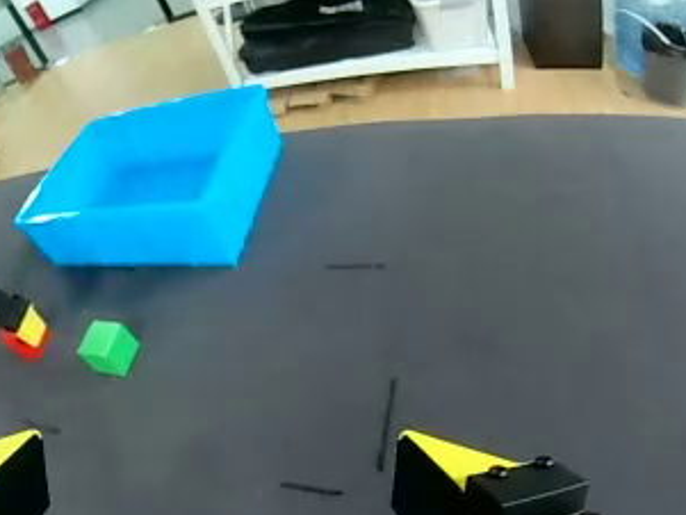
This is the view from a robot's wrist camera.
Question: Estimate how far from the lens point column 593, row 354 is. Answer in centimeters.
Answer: 27 centimeters, roughly.

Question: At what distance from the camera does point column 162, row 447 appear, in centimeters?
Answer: 28 centimeters or so.

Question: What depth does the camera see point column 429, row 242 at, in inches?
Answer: 14 inches.

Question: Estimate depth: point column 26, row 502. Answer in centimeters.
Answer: Approximately 8 centimeters.

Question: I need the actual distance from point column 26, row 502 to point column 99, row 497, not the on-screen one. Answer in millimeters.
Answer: About 229 millimeters apart.

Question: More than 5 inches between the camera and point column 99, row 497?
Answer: yes

